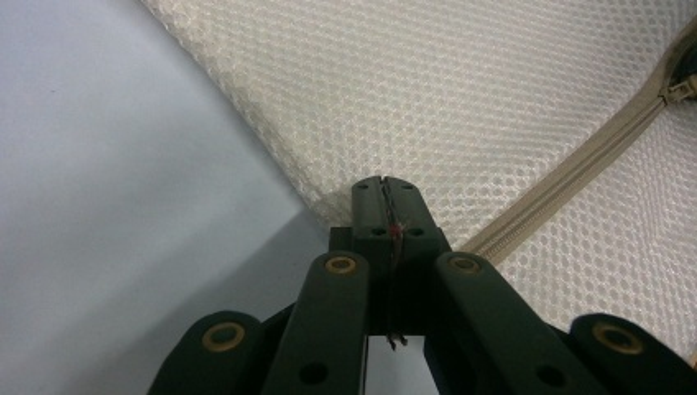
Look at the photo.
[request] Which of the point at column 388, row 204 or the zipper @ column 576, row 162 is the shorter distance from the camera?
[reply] point at column 388, row 204
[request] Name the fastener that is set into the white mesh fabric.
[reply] a tan zipper
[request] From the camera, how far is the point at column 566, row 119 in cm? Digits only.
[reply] 13.2
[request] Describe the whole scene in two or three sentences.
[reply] A dark two-fingered gripper reaches in from the bottom of the view with its fingertips close together. Beyond it lies an off-white mesh fabric item with a tan zipper running diagonally across its right side. A plain, pale bluish-grey surface fills the left side.
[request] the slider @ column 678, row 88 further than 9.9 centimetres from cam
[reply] yes
